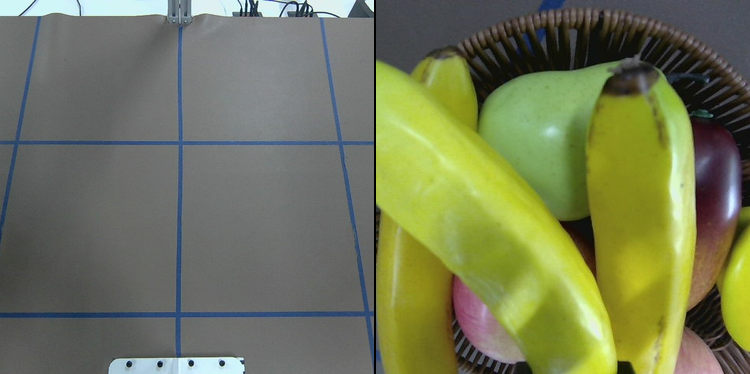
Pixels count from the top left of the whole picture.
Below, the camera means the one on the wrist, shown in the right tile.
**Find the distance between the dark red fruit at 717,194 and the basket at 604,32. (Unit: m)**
About 0.092m apart.

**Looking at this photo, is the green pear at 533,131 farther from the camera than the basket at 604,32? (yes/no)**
no

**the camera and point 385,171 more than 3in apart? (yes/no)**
yes

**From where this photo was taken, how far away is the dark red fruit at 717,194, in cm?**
Estimated at 17.3cm.

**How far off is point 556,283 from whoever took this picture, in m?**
0.111m, roughly.

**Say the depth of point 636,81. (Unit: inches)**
It's roughly 4.2in from the lens.

